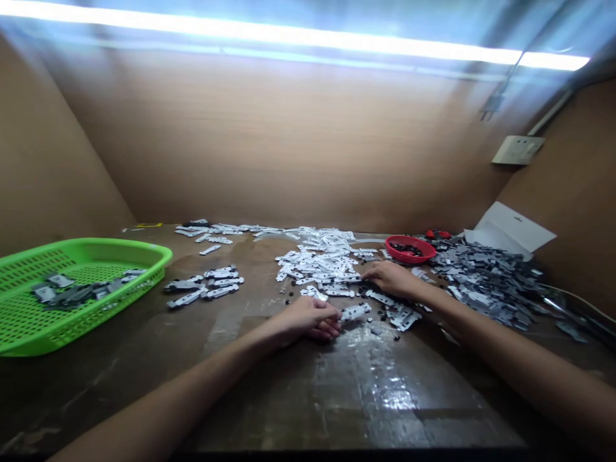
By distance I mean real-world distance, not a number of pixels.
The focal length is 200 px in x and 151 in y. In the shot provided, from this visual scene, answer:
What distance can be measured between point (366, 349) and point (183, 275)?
42.7 centimetres

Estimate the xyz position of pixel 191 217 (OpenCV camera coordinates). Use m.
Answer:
(-0.399, -0.063, 0.734)

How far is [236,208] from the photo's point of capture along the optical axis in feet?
2.323

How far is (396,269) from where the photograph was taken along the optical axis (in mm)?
385

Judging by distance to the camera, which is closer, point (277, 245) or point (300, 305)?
point (300, 305)

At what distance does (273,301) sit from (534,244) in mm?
695

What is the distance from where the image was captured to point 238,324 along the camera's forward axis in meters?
0.368

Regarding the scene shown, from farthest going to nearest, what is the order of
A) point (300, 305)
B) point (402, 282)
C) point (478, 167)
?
point (478, 167) > point (402, 282) > point (300, 305)

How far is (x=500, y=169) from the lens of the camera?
54.9 centimetres

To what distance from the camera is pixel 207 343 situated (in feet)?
1.078

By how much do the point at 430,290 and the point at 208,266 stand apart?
19.56 inches

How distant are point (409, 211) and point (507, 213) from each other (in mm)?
287

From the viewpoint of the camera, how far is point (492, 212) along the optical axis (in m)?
0.624

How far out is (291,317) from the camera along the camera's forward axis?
0.956 feet

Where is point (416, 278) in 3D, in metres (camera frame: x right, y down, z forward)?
(0.207, 0.120, 0.369)

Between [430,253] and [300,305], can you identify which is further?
[430,253]

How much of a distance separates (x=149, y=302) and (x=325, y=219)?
1.726ft

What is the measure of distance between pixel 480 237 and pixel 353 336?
2.042 feet

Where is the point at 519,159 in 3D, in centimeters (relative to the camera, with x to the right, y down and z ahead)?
(58.2, -26.3, 50.2)

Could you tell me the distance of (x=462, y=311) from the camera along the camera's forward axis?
0.299 m

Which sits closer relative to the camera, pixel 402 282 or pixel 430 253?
pixel 402 282

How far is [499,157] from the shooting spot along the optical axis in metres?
0.507

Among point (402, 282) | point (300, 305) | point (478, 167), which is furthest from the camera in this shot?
point (478, 167)
